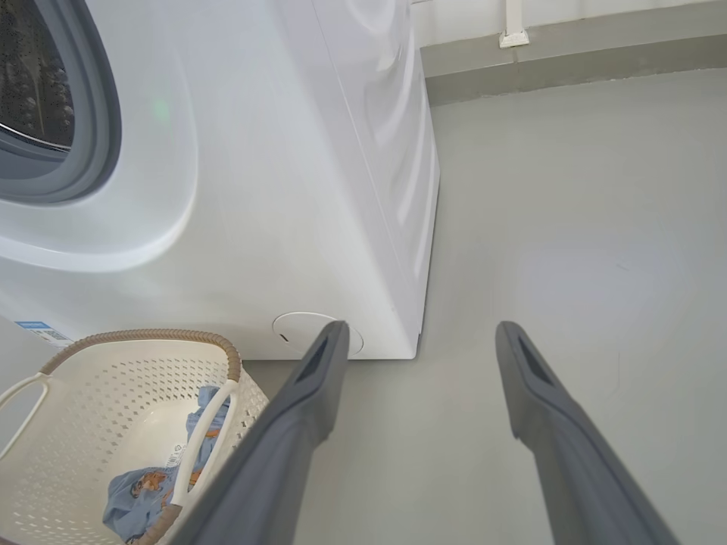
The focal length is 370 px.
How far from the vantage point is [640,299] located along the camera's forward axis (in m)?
0.406

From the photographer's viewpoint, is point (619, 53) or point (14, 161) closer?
point (14, 161)

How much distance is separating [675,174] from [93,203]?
0.745 m

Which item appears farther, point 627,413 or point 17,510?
point 17,510

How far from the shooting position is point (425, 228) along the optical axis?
1.750ft

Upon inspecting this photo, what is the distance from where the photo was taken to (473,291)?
498mm

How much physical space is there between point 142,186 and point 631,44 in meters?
0.913

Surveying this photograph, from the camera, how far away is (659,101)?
0.644 metres

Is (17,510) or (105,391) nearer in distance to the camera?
(17,510)

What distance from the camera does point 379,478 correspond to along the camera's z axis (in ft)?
1.247

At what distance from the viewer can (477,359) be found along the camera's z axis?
0.429 m

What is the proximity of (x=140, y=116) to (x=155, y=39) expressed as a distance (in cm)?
6.8

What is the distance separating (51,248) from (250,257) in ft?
0.814

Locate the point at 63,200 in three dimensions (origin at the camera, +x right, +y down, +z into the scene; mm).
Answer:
(-267, -65, 357)

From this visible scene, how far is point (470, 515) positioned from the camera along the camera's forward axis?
12.92 inches

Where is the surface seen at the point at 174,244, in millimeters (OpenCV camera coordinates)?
(-164, -25, 345)

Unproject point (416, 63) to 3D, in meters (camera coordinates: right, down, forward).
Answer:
(0.075, -0.298, 0.518)

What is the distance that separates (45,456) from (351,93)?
0.535 meters

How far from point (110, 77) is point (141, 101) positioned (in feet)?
0.074

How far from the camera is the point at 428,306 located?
1.672ft

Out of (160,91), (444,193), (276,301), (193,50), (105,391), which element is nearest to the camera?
(193,50)

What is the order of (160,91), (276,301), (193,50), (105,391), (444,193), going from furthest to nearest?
(444,193), (105,391), (276,301), (160,91), (193,50)

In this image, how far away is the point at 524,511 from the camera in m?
0.315
